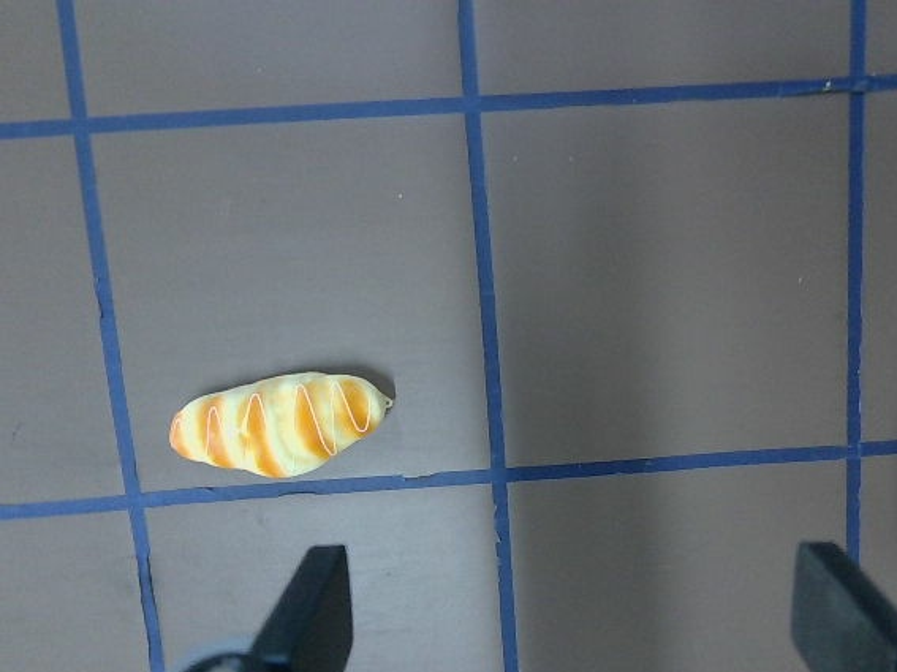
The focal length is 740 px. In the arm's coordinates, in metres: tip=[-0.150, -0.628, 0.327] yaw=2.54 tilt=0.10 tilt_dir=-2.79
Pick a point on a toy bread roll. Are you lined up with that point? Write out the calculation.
Toy bread roll: pixel (279, 426)
Where the gripper would land: (521, 373)
Error right in the picture ~ -0.148 m
Error up in the picture ~ -0.024 m
Picture right, in the arm's axes = (cos(yaw), sin(yaw)) = (cos(2.54), sin(2.54)) = (-0.824, 0.566)
Picture up, in the arm's axes = (-sin(yaw), cos(yaw)) = (-0.566, -0.824)
Move = error right * picture right + error up * picture up = -0.148 * (-0.824, 0.566) + (-0.024) * (-0.566, -0.824) = (0.136, -0.064) m
Target = tip + move = (-0.150, -0.628) + (0.136, -0.064) = (-0.014, -0.692) m
Distance to move = sqrt(0.136**2 + (-0.064)**2) = 0.150 m
Lined up (within 0.02 m)? 0.150 >= 0.02, so no
